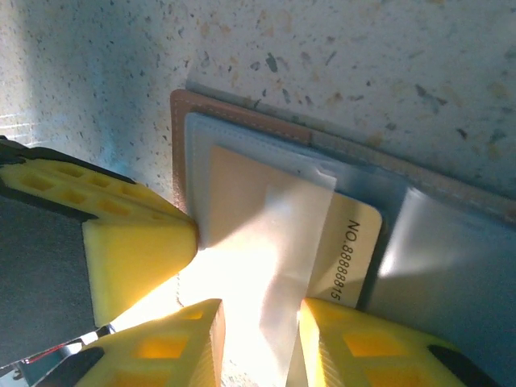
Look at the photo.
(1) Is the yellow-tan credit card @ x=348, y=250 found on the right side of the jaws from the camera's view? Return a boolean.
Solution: true
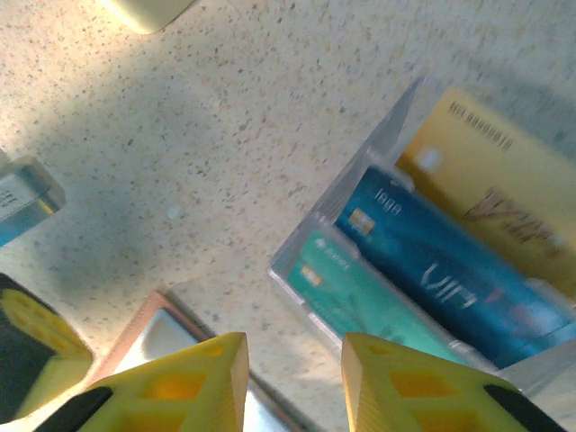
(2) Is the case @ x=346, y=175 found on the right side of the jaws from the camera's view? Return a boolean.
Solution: true
